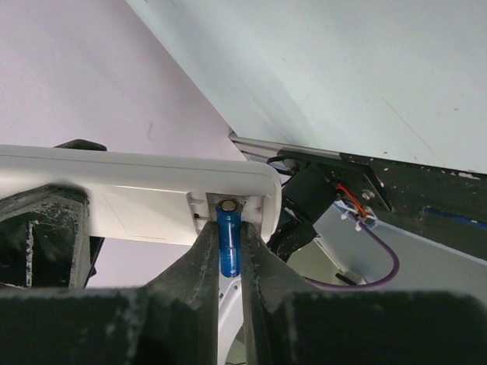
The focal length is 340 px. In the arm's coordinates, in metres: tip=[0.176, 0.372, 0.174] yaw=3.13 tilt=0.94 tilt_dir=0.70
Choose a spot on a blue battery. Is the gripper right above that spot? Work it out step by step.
Blue battery: pixel (229, 208)
Where the gripper would land: (459, 7)
Error right in the picture ≈ -0.005 m
Error up in the picture ≈ 0.023 m, after correcting for the viewing angle (in raw pixels, the point is below the landing spot)
Picture right, in the arm's axes = (cos(yaw), sin(yaw)) = (cos(3.13), sin(3.13)) = (-1.000, 0.012)
Picture up, in the arm's axes = (-sin(yaw), cos(yaw)) = (-0.012, -1.000)
Move = error right * picture right + error up * picture up = -0.005 * (-1.000, 0.012) + 0.023 * (-0.012, -1.000) = (0.005, -0.023) m
Goal = tip + move = (0.176, 0.372) + (0.005, -0.023) = (0.181, 0.349) m
Length of the move = sqrt(0.005^2 + (-0.023)^2) = 0.024 m
Lined up (within 0.02 m)? 0.024 >= 0.02, so no
